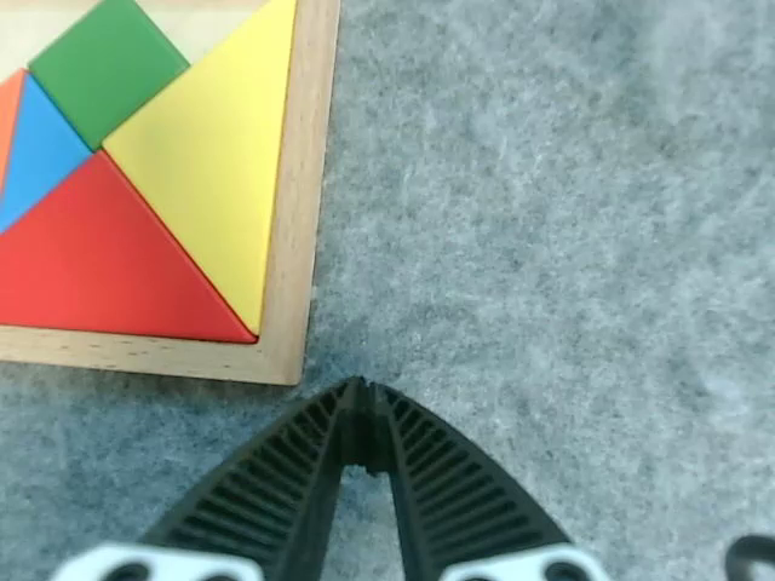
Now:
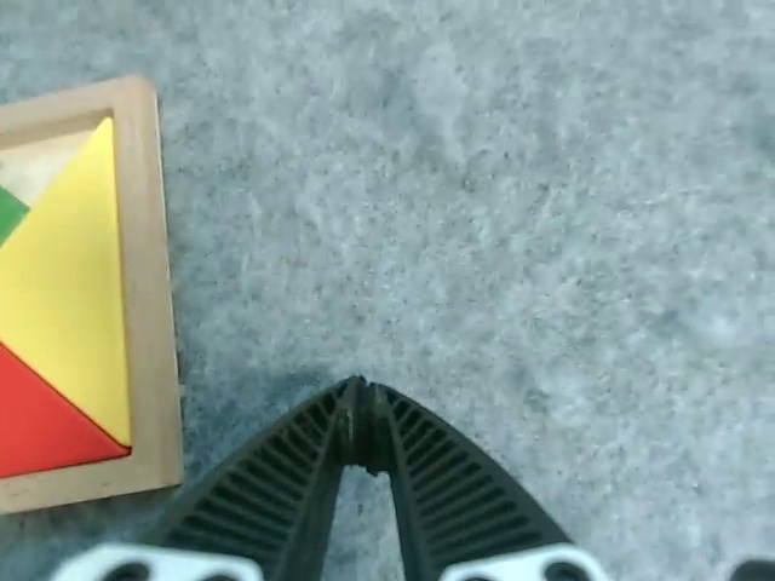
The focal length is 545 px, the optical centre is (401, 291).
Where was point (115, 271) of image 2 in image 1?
[274, 151]
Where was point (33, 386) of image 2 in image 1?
[169, 249]
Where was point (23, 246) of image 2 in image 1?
[181, 100]
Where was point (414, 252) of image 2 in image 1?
[592, 208]
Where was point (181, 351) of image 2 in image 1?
[320, 251]
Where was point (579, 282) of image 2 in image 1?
[766, 285]
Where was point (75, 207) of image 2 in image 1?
[243, 72]
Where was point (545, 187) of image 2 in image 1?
[754, 172]
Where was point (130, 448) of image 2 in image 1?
[257, 337]
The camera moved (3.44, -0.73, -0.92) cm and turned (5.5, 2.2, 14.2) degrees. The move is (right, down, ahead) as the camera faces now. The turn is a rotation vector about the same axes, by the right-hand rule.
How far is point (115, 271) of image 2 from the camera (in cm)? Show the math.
In image 1: (274, 151)
Lens distortion: small
Without the rotation = (274, 151) rotated by (-5.5, -2.2, -14.2) degrees = (230, 241)
Shift in x = 230 − 115 = 115 px
Pixels from centre = 230 − 401 = -171 px
Depth = (focal length × move right − pixels from centre × move ahead) ÷ shift = (545 × 3.44 − (-171) × (-0.92)) ÷ 115 = (1874.8 − 157.32) ÷ 115 = 1717.48 ÷ 115 = 14.9 cm
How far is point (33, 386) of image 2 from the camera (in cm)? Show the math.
In image 1: (169, 249)
Lens distortion: small
Without the rotation = (169, 249) rotated by (-5.5, -2.2, -14.2) degrees = (147, 363)
Shift in x = 147 − 33 = 114 px
Pixels from centre = 147 − 401 = -254 px
Depth = (focal length × move right − pixels from centre × move ahead) ÷ shift = (545 × 3.44 − (-254) × (-0.92)) ÷ 114 = (1874.8 − 233.68) ÷ 114 = 1641.12 ÷ 114 = 14.4 cm
